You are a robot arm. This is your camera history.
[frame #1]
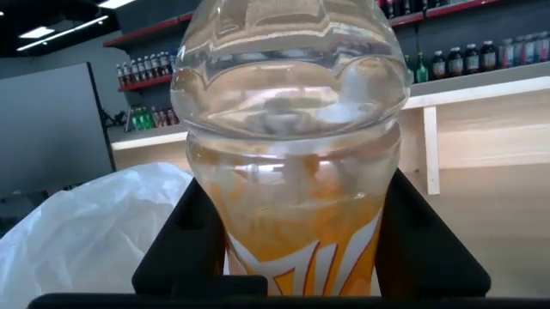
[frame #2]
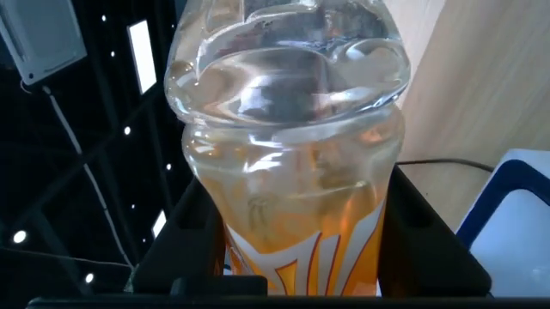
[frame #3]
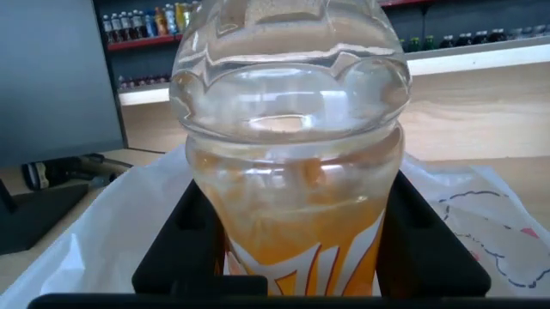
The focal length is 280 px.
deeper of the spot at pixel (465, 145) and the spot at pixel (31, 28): The spot at pixel (465, 145).
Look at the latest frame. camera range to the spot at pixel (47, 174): 56.4 cm.
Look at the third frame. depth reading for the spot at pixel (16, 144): 41.0 cm.
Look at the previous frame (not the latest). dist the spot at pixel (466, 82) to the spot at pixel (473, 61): 2.2 cm.
